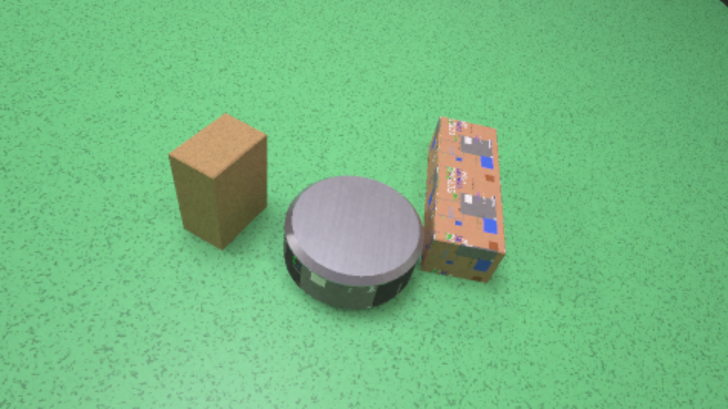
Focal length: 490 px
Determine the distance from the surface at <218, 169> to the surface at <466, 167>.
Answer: 0.167 meters
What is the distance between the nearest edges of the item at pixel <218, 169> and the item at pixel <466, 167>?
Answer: 0.108 meters
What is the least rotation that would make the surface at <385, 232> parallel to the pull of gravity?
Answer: 90 deg
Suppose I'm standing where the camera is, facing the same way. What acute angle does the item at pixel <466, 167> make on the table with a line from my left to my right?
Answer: 82 deg
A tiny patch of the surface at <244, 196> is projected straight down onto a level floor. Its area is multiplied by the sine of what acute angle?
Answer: 0 deg
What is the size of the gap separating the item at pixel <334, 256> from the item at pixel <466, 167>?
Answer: 0.005 meters
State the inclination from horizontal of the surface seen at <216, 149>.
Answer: 0 deg
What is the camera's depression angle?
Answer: 48 deg
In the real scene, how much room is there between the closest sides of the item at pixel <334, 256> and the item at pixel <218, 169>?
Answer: 0.024 meters
